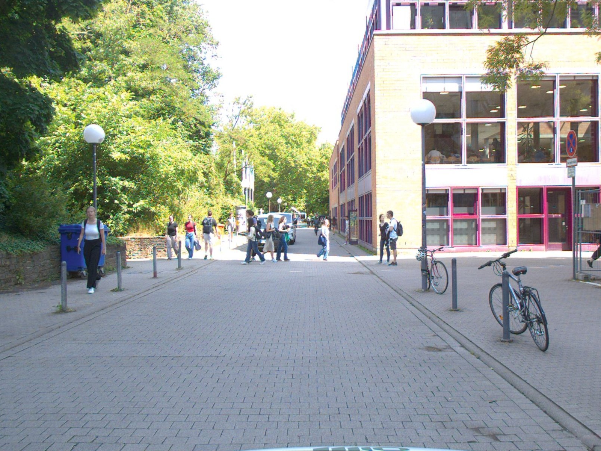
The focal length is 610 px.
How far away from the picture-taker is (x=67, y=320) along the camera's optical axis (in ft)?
30.8

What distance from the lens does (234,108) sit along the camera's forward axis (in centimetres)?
6369

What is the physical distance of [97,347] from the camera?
7.72 meters

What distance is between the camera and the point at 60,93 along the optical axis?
23299 mm

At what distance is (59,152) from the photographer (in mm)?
23955

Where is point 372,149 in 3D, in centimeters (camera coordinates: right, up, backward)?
(329, 334, -2768)

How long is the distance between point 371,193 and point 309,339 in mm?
21830

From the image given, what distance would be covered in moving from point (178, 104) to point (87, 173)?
51.7 ft

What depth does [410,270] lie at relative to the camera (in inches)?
731

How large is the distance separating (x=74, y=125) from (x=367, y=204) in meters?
14.0

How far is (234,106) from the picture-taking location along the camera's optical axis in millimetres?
63655

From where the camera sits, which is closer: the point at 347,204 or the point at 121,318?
the point at 121,318

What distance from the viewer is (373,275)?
17.4 metres

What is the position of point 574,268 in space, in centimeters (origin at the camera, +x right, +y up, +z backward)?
(757, -113, -1645)

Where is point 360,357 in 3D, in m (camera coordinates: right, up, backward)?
(0.69, -1.45, -6.96)

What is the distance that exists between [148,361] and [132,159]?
2028 centimetres

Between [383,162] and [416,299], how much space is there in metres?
14.9

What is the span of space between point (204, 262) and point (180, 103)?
19.9m

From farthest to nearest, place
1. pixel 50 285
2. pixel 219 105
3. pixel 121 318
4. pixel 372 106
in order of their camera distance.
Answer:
pixel 219 105
pixel 372 106
pixel 50 285
pixel 121 318

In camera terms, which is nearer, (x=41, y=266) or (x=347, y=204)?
(x=41, y=266)

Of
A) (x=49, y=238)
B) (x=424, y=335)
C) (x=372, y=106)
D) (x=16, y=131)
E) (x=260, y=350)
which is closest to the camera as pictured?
(x=260, y=350)

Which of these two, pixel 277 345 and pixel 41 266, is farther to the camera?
pixel 41 266

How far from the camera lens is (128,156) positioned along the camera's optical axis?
24.2 m
